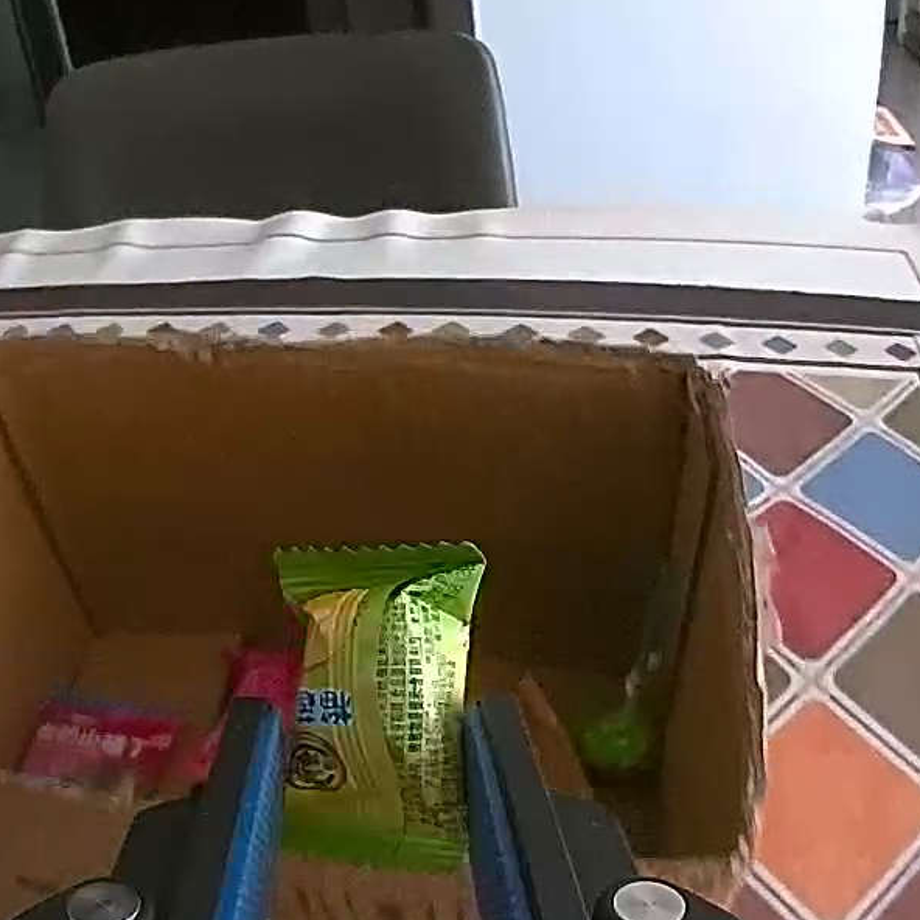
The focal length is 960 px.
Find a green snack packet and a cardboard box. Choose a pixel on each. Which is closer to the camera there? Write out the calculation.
Green snack packet: at (387, 613), depth ≈ 11.7 cm
Cardboard box: at (76, 513), depth ≈ 33.3 cm
Compare the depths: 11.7 < 33.3
Closer to the camera: green snack packet
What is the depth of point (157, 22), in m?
3.16
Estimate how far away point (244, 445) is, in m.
0.29
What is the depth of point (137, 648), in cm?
36.8
